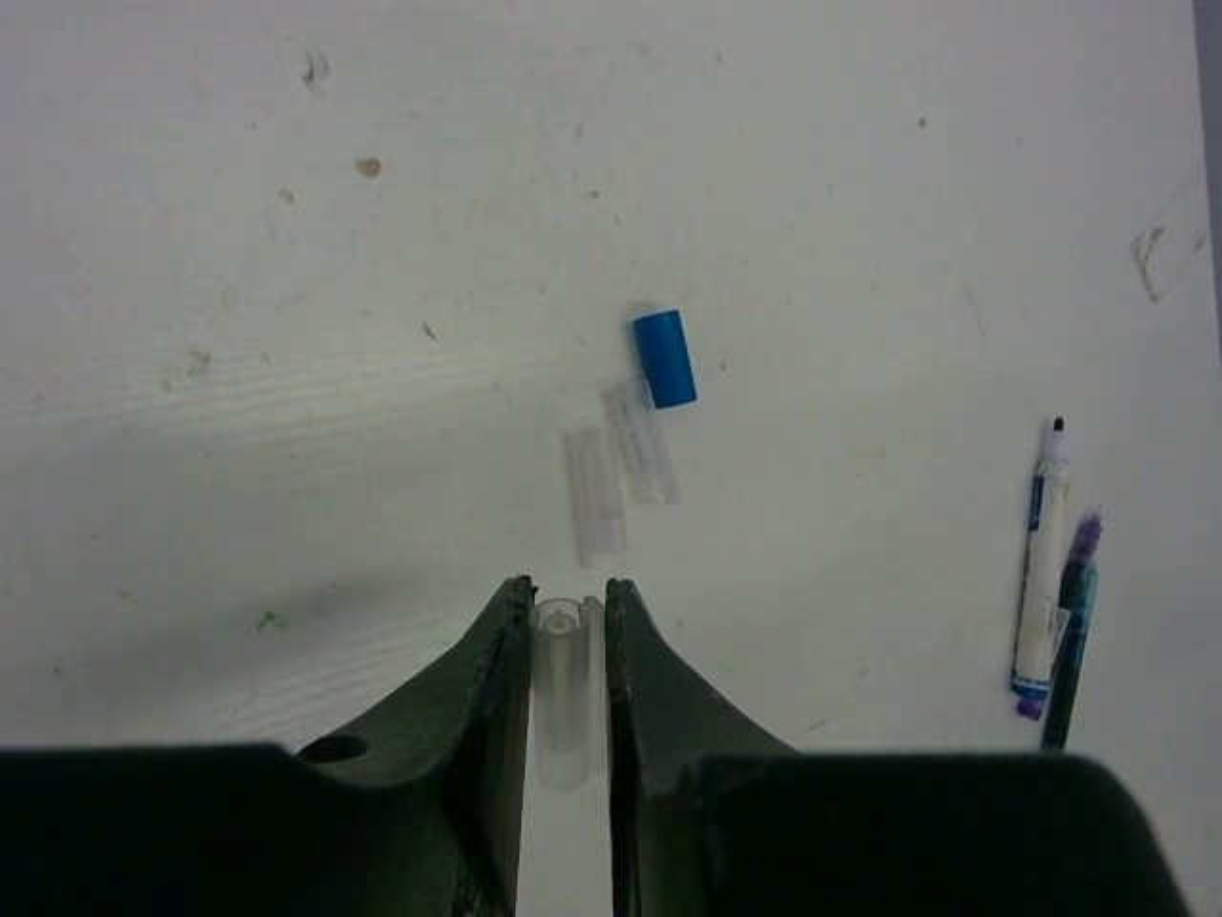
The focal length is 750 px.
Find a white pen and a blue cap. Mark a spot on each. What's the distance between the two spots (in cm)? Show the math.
White pen: pixel (1051, 491), depth ≈ 36.3 cm
Blue cap: pixel (659, 333), depth ≈ 24.1 cm
Gap across the image ≈ 20.6 cm
Depth gap = 36.3 - 24.1 = 12.2 cm
Distance = sqrt(gap across the image^2 + depth gap^2) = sqrt(20.6^2 + 12.2^2) = 23.9 cm
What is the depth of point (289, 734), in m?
0.195
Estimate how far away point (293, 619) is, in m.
0.195
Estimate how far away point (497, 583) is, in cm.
22.5
